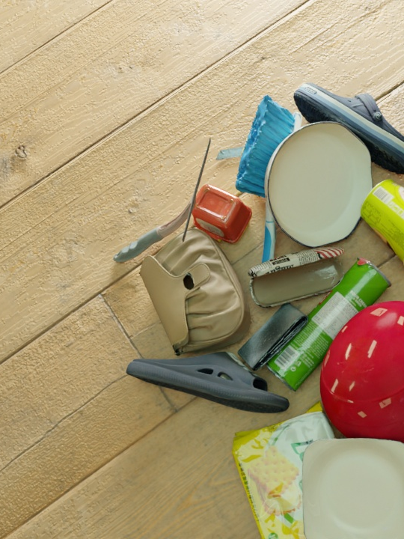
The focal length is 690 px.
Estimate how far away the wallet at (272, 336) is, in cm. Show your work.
Edges: (245, 364), (300, 310)
Real span parallel to the image plane ≈ 12.4 cm
Apparent span = √((300 - 245)² + (364 - 310)²) = 77 px
Distance = focal length · real span / apparent span = 690 · 12.4 / 77 = 111.1 cm
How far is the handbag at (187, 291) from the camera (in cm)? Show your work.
Edges: (180, 233), (229, 344)
Real span parallel to the image plane ≈ 19.9 cm
Apparent span = √((229 - 180)² + (344 - 233)²) = 121 px
Distance = focal length · real span / apparent span = 690 · 19.9 / 121 = 113.5 cm
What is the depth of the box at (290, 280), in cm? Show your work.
Edges: (249, 289), (340, 265)
Real span parallel to the image plane ≈ 15.2 cm
Apparent span = √((340 - 249)² + (289 - 265)²) = 94 px
Distance = focal length · real span / apparent span = 690 · 15.2 / 94 = 111.6 cm
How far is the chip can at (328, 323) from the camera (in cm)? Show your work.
Edges: (377, 268), (279, 378)
Real span parallel to the image plane ≈ 23.8 cm
Apparent span = √((377 - 279)² + (378 - 268)²) = 147 px
Distance = focal length · real span / apparent span = 690 · 23.8 / 147 = 111.7 cm
